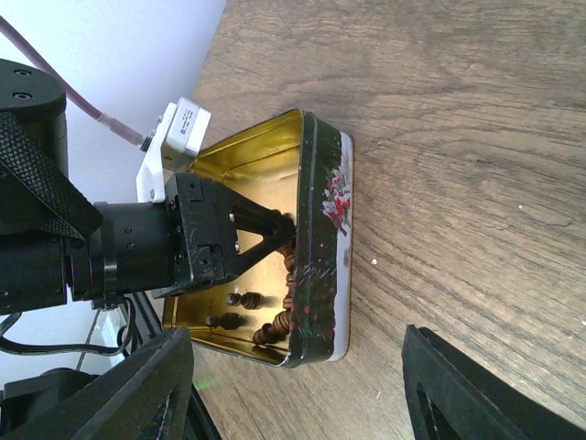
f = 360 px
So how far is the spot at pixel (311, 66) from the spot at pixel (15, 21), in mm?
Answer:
367 millimetres
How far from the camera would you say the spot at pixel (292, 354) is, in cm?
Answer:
20.6 centimetres
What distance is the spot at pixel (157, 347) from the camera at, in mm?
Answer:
80 millimetres
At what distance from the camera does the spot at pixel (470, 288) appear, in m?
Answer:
0.195 metres
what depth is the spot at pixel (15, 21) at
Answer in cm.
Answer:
41.7 centimetres
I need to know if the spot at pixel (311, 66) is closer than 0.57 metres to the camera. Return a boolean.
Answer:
True
